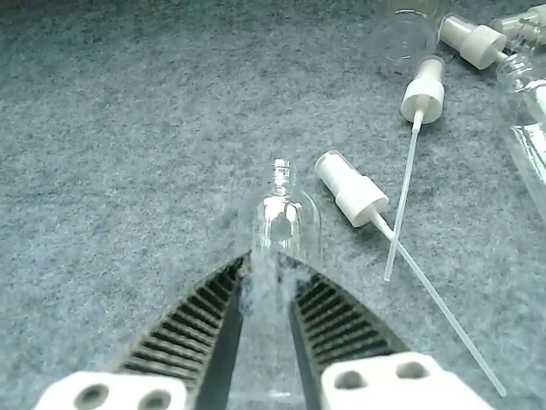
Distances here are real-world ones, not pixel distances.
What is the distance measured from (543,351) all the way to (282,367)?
0.377 feet

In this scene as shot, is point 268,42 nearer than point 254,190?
No

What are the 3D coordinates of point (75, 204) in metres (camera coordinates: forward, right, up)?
(0.227, -0.116, 0.001)

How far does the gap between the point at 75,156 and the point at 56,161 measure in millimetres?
12

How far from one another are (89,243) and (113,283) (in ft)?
0.10

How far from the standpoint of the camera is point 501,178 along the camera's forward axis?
0.21 meters

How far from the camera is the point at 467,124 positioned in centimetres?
22.9

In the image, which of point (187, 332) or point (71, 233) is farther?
point (71, 233)

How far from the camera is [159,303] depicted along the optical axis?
0.19 meters

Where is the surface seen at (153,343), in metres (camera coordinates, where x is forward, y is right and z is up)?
(0.094, -0.029, -0.033)

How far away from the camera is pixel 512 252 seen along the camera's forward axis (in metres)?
0.19

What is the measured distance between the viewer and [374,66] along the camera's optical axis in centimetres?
25.9

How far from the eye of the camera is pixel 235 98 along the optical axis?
0.26 meters

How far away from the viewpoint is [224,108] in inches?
9.95

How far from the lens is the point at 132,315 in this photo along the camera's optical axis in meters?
0.19

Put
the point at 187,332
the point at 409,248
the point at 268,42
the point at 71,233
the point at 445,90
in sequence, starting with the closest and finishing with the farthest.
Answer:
1. the point at 187,332
2. the point at 409,248
3. the point at 71,233
4. the point at 445,90
5. the point at 268,42

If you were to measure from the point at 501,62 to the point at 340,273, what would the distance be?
0.546 ft

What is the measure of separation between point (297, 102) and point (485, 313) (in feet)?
0.52

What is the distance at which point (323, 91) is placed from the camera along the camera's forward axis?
0.25 m

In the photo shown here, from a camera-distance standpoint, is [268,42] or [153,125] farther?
[268,42]

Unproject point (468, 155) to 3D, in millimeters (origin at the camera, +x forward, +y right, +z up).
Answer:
(219, 111, 29)

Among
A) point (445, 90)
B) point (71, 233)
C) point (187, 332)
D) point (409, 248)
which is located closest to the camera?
point (187, 332)

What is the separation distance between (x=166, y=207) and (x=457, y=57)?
0.691 feet
